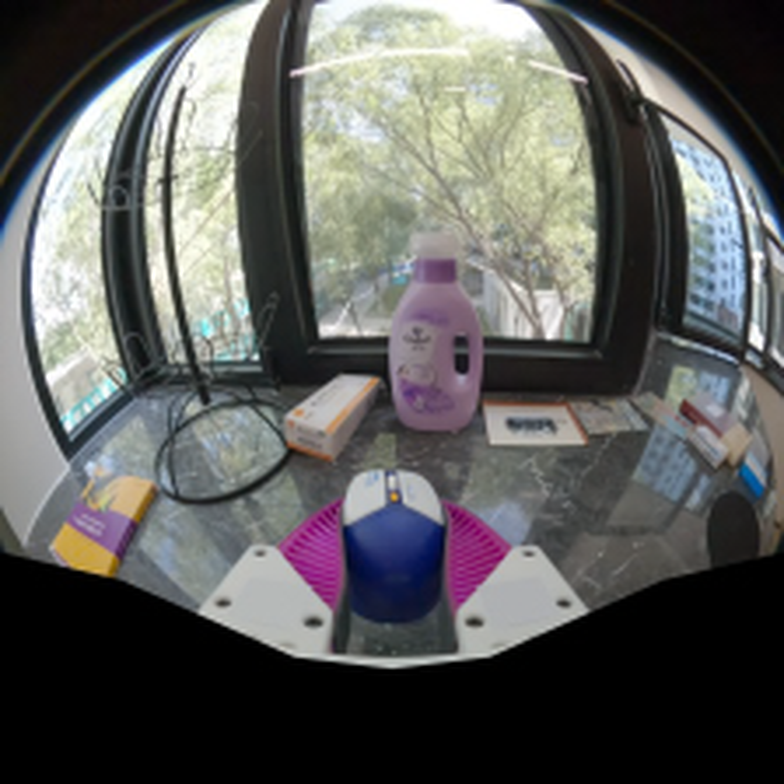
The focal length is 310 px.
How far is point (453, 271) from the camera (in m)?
0.352
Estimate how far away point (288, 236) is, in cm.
42.6
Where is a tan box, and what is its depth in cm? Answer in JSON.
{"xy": [323, 421], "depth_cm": 38.9}
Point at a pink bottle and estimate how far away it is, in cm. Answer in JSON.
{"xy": [428, 393], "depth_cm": 41.5}
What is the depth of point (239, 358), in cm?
61.8
